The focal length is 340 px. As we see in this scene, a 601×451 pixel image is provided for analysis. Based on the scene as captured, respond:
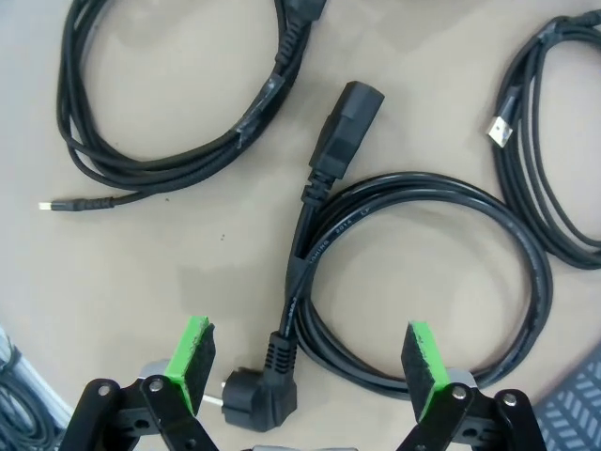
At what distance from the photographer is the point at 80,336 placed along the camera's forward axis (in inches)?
8.02

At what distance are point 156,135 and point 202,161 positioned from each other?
0.128ft

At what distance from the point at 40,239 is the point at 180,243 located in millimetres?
113

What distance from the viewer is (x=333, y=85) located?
0.16 metres

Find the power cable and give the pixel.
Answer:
[423, 272]

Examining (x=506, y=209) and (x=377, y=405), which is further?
(x=377, y=405)

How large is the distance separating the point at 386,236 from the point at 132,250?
145 millimetres

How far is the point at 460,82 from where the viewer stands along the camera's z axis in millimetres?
155

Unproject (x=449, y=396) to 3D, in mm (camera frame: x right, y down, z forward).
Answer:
(43, 47, 85)

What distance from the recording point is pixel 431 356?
0.11 metres

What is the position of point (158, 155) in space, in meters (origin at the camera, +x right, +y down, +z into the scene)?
(-0.077, -0.043, 0.172)

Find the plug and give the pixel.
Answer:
(270, 380)

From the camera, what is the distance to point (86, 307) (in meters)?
0.20

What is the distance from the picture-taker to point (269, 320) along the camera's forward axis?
19.0 centimetres

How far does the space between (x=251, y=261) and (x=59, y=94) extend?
0.506ft

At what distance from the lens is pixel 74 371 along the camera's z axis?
212mm

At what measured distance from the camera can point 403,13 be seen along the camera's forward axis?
149mm

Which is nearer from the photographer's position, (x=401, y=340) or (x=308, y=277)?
(x=308, y=277)

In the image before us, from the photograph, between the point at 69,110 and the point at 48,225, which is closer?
the point at 69,110
